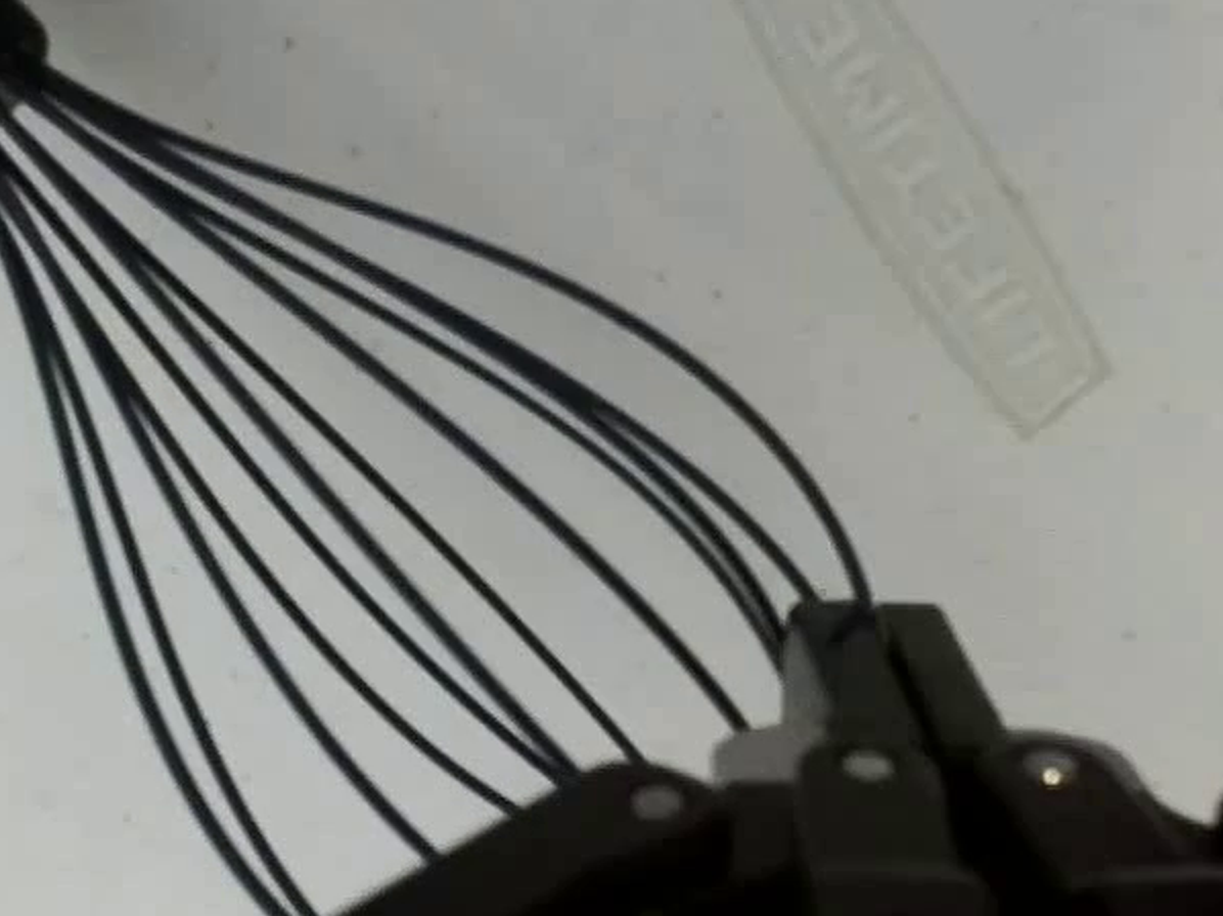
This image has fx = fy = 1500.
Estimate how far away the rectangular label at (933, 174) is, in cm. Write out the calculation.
Physical size ≈ 2.1 cm
Opposite edges: (861, 220), (989, 140)
Size in pixels = √((989 − 861)² + (220 − 140)²) = 151 px
Depth = focal length × physical size / size in pixels = 1500 × 2.1 / 151 = 20.9 cm
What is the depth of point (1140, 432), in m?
0.226
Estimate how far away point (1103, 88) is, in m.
0.206
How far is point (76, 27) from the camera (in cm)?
20.9
